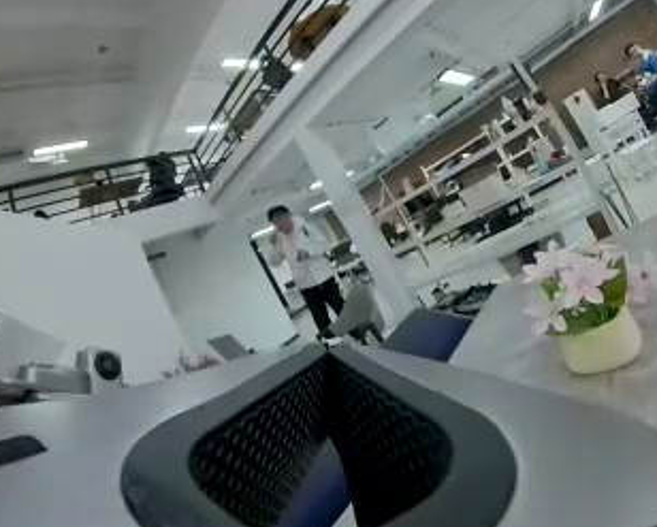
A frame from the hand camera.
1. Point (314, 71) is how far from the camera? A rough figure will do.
105 inches
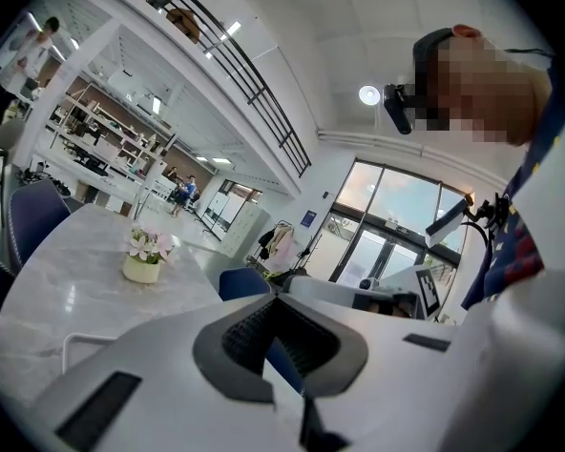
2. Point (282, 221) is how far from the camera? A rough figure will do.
156 inches
